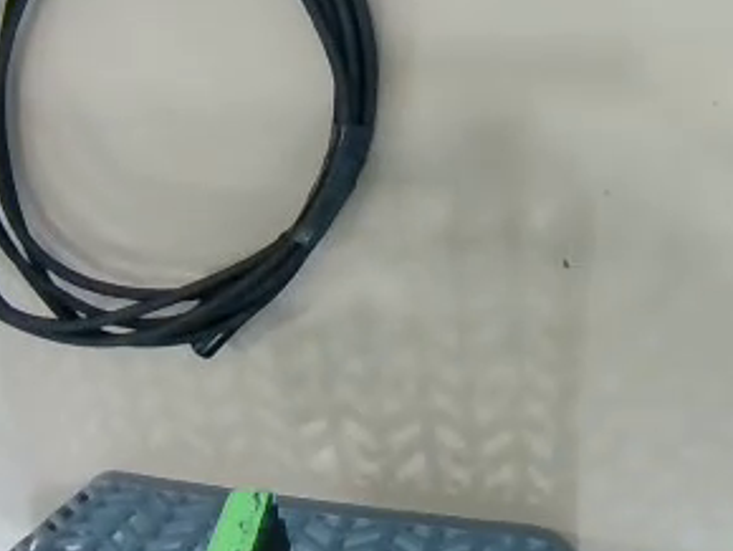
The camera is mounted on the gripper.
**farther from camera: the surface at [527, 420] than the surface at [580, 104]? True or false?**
True

